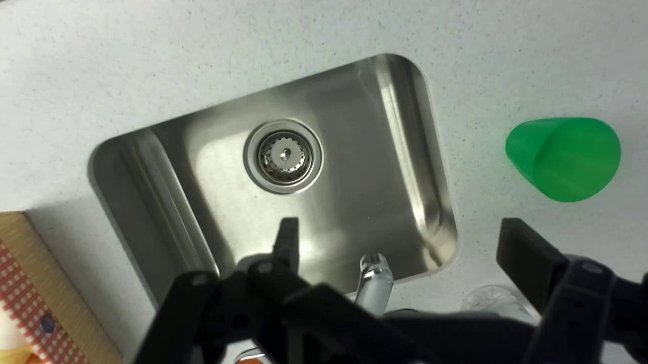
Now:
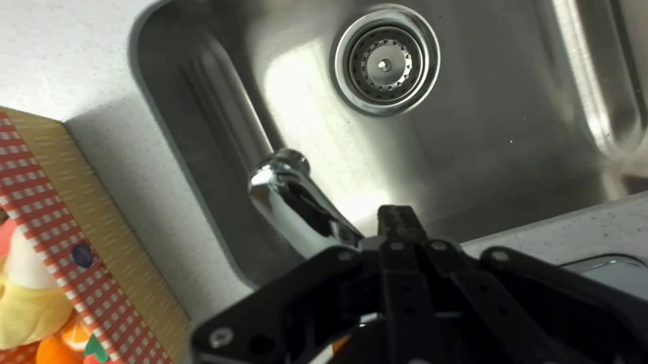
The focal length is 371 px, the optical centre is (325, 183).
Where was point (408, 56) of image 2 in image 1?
[302, 150]
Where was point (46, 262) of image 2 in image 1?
[26, 334]
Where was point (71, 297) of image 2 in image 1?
[43, 357]
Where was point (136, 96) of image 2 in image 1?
[91, 197]
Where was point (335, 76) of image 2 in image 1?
[247, 161]
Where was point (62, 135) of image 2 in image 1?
[23, 224]
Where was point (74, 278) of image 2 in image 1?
[44, 343]
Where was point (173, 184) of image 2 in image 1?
[117, 259]
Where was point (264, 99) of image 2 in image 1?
[193, 174]
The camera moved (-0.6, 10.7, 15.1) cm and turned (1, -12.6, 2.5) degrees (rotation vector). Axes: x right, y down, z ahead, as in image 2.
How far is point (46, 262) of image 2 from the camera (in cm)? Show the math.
In image 1: (26, 334)
Lens distortion: small
Without the rotation = (26, 334) rotated by (-1, 12.6, -2.5) degrees = (146, 331)
Disparity in x = 146 − 46 = 100 px
Pixels from centre = 146 − 325 = -179 px
Depth = (focal length × move right − pixels from centre × move ahead) / disparity = (371 × (-0.6) − (-179) × 15.1) / 100 = (-222.6 − (-2702.9)) / 100 = 2480.3 / 100 = 24.8 cm
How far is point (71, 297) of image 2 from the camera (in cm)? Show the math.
In image 1: (43, 357)
Lens distortion: small
Without the rotation = (43, 357) rotated by (-1, 12.6, -2.5) degrees = (160, 352)
Disparity in x = 160 − 71 = 89 px
Pixels from centre = 160 − 325 = -165 px
Depth = (focal length × move right − pixels from centre × move ahead) / disparity = (371 × (-0.6) − (-165) × 15.1) / 89 = (-222.6 − (-2491.5)) / 89 = 2268.9 / 89 = 25.5 cm
